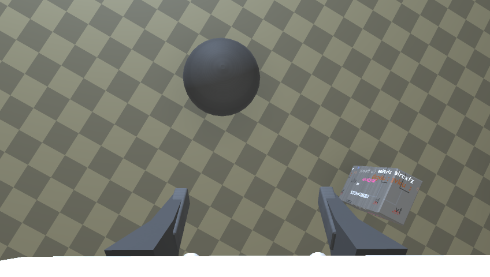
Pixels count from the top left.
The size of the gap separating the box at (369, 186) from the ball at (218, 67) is 121 mm.
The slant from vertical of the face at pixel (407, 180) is 90 deg.
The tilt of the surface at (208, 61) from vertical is 68 deg.
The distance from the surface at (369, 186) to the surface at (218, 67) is 160 mm.
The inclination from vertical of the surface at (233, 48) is 53 deg.
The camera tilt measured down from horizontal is 83 deg.
